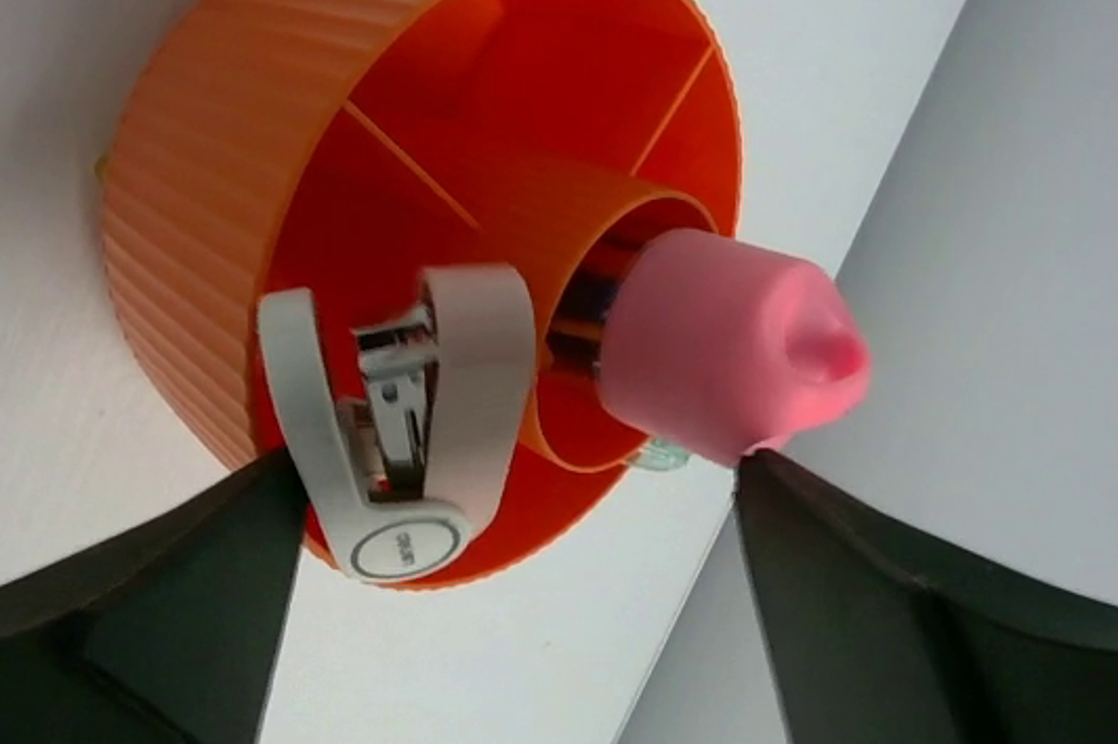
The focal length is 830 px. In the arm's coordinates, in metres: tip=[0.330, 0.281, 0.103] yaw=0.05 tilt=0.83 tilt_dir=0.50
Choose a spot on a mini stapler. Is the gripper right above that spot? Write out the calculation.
Mini stapler: pixel (400, 431)
Spot straight below the gripper: (203, 263)
Gap right in the picture ≈ -0.020 m (as if seen from straight overhead; perspective puts the point's pixel right of the landing spot)
Gap up in the picture ≈ 0.015 m (as if seen from straight overhead; perspective puts the point's pixel below the landing spot)
Picture right, in the arm's axes = (cos(yaw), sin(yaw)) = (cos(0.05), sin(0.05)) = (0.999, 0.050)
Picture up, in the arm's axes = (-sin(yaw), cos(yaw)) = (-0.050, 0.999)
Move = gap right × picture right + gap up × picture up = -0.020 × (0.999, 0.050) + 0.015 × (-0.050, 0.999) = (-0.021, 0.014) m
Target = tip + move = (0.330, 0.281) + (-0.021, 0.014) = (0.309, 0.295) m
Length of the move = √((-0.021)² + 0.014²) = 0.025 m
Lined up (within 0.02 m)? 0.025 ≥ 0.02, so no
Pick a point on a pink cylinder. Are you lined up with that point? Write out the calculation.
Pink cylinder: pixel (728, 347)
Spot straight below the gripper: (203, 263)
Gap right in the picture ≈ 0.030 m
Gap up in the picture ≈ 0.021 m (as if seen from straight overhead; perspective puts the point's pixel below the landing spot)
Picture right, in the arm's axes = (cos(yaw), sin(yaw)) = (cos(0.05), sin(0.05)) = (0.999, 0.050)
Picture up, in the arm's axes = (-sin(yaw), cos(yaw)) = (-0.050, 0.999)
Move = gap right × picture right + gap up × picture up = 0.030 × (0.999, 0.050) + 0.021 × (-0.050, 0.999) = (0.029, 0.022) m
Target = tip + move = (0.330, 0.281) + (0.029, 0.022) = (0.359, 0.303) m
Length of the move = √(0.029² + 0.022²) = 0.036 m
Lined up (within 0.02 m)? 0.036 ≥ 0.02, so no
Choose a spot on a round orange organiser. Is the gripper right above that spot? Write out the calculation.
Round orange organiser: pixel (223, 146)
Spot straight below the gripper: (203, 263)
Gap right in the picture ≈ -0.017 m (as if seen from straight overhead; perspective puts the point's pixel right of the landing spot)
Gap up in the picture ≈ 0.051 m
Picture right, in the arm's axes = (cos(yaw), sin(yaw)) = (cos(0.05), sin(0.05)) = (0.999, 0.050)
Picture up, in the arm's axes = (-sin(yaw), cos(yaw)) = (-0.050, 0.999)
Move = gap right × picture right + gap up × picture up = -0.017 × (0.999, 0.050) + 0.051 × (-0.050, 0.999) = (-0.020, 0.050) m
Target = tip + move = (0.330, 0.281) + (-0.020, 0.050) = (0.310, 0.331) m
Length of the move = √((-0.020)² + 0.050²) = 0.054 m
Lined up (within 0.02 m)? 0.054 ≥ 0.02, so no
